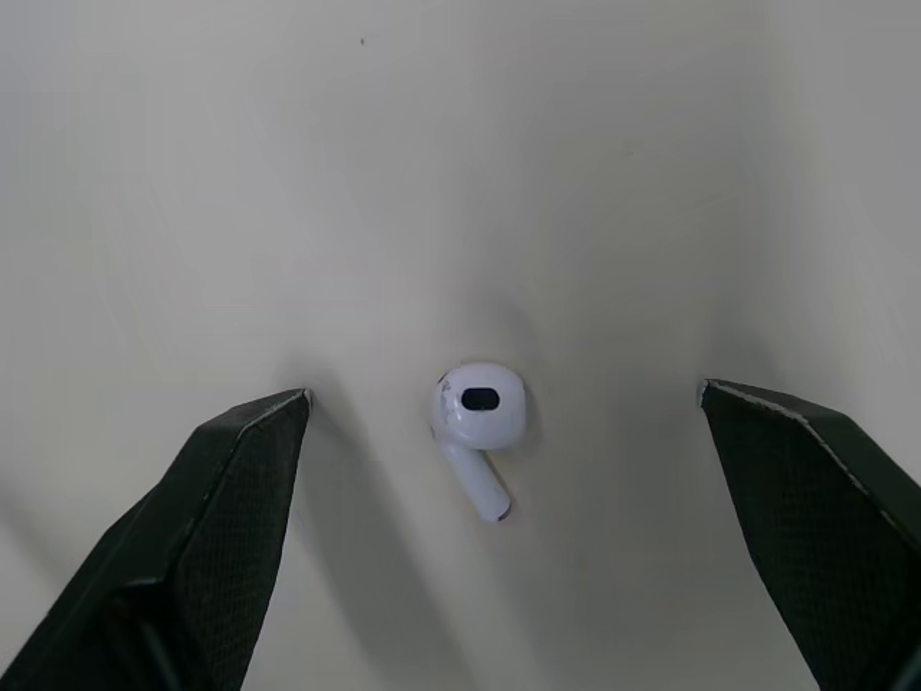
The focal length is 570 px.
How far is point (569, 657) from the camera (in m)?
0.119
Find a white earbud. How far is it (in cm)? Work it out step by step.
Position in the image: (478, 409)
Edge pixels: (436, 441), (515, 441)
Apparent size = 515 - 436 = 79 px
Actual size ≈ 1.5 cm
Distance = focal length * actual size / apparent size = 570 * 1.5 / 79 = 10.8 cm
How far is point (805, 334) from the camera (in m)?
0.102
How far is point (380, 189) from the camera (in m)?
0.095
